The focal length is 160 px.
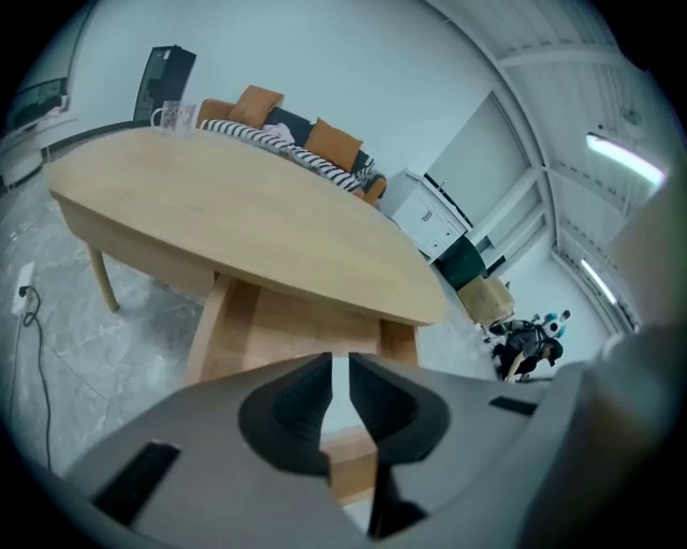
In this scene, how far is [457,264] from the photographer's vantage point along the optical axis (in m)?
2.191

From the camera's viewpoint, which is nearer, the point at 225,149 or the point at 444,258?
the point at 225,149

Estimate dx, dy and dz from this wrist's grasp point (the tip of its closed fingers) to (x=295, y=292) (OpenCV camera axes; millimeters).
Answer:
(-55, -36, 53)

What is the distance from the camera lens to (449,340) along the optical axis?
1226 millimetres

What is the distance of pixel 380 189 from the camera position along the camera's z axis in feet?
4.130

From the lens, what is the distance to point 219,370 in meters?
0.160

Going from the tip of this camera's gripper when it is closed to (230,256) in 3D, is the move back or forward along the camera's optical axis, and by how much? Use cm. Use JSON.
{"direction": "forward", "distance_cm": 2.6}

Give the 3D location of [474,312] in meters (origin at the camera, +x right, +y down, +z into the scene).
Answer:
(1.940, 0.548, 1.943)

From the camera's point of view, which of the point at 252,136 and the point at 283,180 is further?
the point at 252,136

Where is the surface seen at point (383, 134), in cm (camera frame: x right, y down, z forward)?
(46.2, -154.5, 142.1)

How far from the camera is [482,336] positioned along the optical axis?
183.3 centimetres

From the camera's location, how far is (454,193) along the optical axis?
2010 mm

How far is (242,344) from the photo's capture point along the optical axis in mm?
192

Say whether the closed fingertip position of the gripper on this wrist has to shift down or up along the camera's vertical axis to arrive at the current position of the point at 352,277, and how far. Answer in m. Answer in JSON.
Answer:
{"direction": "up", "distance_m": 0.050}

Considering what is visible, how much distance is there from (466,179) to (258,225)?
113.86 inches

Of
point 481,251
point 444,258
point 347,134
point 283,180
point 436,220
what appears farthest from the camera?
point 481,251

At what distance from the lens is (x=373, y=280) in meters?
0.245

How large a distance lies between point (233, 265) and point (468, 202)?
312.7 cm

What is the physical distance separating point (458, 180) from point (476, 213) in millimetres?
776

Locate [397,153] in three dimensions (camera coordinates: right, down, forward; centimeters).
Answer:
(64.9, -140.6, 156.6)

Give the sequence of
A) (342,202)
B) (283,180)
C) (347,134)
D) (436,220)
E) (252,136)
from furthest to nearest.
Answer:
(436,220)
(347,134)
(252,136)
(342,202)
(283,180)

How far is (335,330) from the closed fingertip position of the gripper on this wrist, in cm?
17.7

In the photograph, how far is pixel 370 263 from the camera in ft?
0.909

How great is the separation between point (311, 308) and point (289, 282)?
0.425 ft

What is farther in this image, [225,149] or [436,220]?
[436,220]

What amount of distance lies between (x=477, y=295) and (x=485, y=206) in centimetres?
156.6

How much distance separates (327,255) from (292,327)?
126 mm
